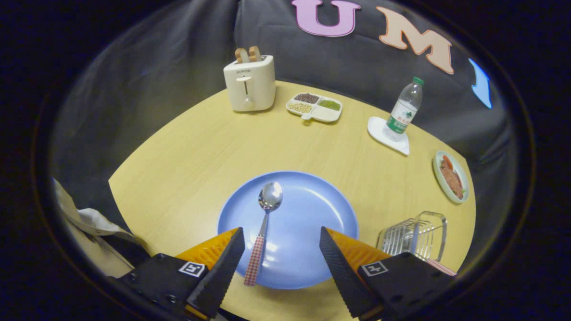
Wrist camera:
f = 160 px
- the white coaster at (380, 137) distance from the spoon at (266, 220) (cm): 37.0
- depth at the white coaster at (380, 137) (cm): 37.1
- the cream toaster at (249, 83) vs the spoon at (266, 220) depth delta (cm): 13.2
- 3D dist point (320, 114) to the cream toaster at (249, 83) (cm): 21.3
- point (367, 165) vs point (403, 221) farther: point (367, 165)
